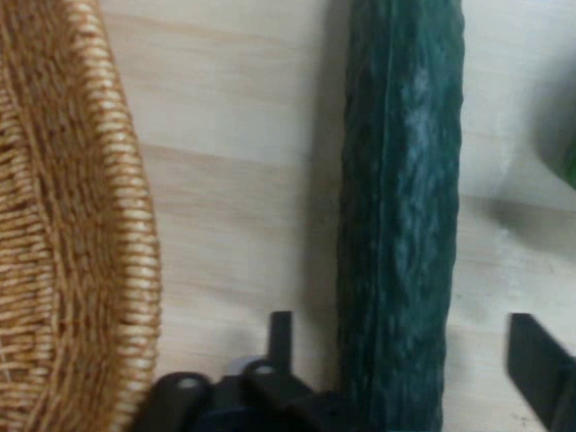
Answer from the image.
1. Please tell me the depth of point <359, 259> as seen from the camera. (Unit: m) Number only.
0.194
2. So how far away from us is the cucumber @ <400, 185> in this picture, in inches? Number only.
7.5
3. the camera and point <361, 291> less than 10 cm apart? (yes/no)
No.
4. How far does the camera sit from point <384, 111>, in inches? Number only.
7.7
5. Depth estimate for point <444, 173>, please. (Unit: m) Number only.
0.195
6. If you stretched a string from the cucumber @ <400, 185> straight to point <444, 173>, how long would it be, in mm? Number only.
16
